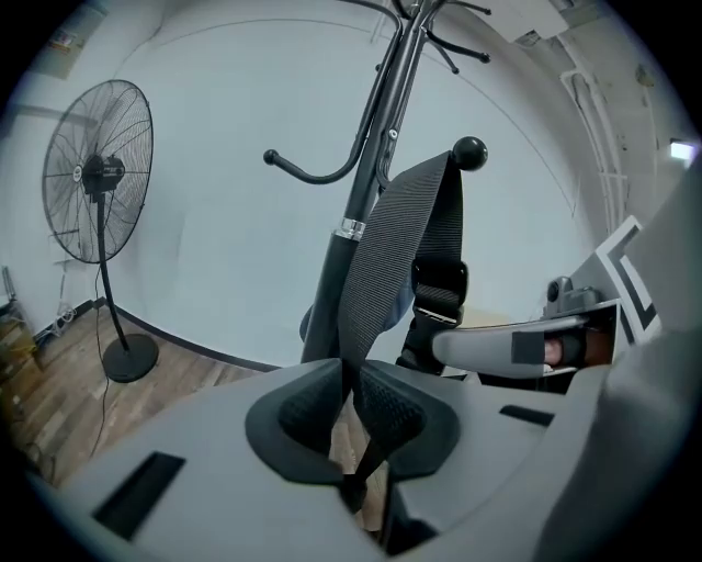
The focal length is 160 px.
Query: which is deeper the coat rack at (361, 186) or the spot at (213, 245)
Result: The spot at (213, 245) sits farther back.
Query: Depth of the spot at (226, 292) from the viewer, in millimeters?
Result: Around 787mm.
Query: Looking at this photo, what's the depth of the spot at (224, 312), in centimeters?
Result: Depth: 83.1cm.
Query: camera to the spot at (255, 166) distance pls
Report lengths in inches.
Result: Roughly 23.8in.
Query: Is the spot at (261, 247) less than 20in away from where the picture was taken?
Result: no
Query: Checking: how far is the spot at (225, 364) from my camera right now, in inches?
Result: I'd say 38.2in.
